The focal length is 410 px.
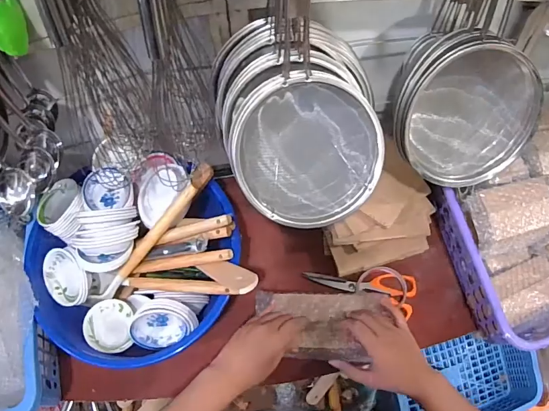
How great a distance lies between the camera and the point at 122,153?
0.595 meters

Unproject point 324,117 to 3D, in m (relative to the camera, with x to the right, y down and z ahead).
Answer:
(0.053, -0.094, 0.432)

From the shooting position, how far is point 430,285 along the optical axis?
68.4 centimetres

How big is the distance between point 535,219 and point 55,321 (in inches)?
29.26

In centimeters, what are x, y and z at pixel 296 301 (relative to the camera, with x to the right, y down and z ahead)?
(3.1, 13.9, 58.6)

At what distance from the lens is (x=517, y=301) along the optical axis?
543 millimetres

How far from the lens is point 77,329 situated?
0.558 m

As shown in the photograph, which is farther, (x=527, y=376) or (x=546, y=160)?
(x=527, y=376)

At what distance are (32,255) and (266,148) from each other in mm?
431

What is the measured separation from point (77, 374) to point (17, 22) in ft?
1.837

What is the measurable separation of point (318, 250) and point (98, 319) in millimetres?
394

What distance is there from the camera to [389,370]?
481mm

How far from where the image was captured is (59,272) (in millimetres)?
582

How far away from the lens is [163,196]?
1.884 ft

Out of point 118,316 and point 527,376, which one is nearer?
point 118,316

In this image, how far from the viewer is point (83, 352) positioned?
54.7 cm

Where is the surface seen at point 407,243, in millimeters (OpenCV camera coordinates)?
(222, 66, 667)

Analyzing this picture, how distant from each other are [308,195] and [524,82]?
346 millimetres

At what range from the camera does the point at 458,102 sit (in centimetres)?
50.2

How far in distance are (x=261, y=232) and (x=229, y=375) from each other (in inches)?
12.56
